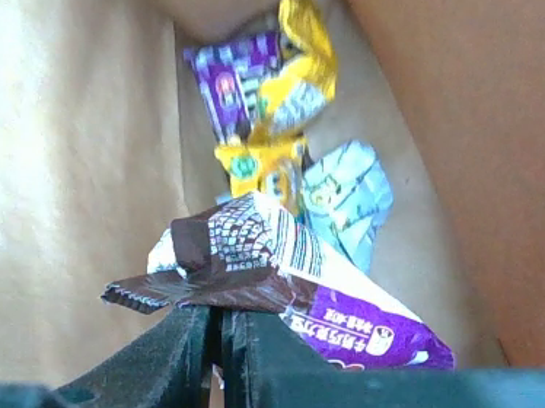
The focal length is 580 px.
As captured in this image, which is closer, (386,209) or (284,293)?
(284,293)

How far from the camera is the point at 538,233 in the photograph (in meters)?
0.240

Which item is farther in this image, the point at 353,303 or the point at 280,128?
the point at 280,128

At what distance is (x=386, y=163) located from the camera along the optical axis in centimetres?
36.1

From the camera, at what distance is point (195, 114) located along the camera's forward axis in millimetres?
375

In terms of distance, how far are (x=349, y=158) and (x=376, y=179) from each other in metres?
0.021

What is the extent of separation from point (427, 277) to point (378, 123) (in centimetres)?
10.1

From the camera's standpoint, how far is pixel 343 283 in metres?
0.136

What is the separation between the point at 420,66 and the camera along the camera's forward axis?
0.978 feet

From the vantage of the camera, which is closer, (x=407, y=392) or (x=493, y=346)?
(x=407, y=392)

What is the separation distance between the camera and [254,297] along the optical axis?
11.7cm

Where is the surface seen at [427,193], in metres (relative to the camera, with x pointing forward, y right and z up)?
(0.354, 0.095, 0.006)

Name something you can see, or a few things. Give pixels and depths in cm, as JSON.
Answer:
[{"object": "brown-purple packet", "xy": [283, 279], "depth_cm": 12.5}]

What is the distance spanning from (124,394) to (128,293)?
0.057m

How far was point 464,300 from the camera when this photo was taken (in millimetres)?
344

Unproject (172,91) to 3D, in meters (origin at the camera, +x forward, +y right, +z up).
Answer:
(0.371, -0.065, 0.073)

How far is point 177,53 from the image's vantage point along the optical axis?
0.385m

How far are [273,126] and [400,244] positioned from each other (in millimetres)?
106
